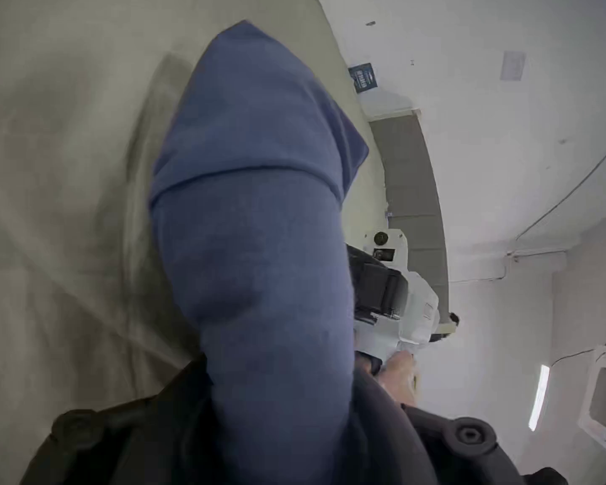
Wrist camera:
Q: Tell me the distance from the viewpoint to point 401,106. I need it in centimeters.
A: approx. 121.9 centimeters
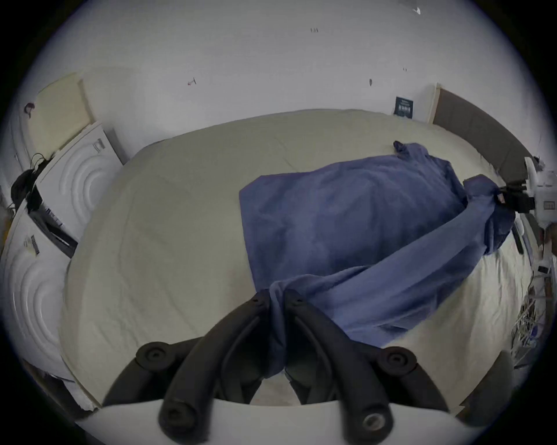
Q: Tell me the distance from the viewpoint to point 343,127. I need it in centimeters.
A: approx. 51.3 centimeters
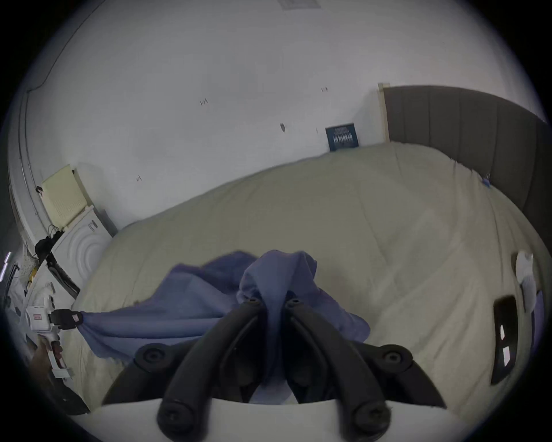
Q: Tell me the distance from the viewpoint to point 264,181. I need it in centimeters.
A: approx. 67.1 centimeters
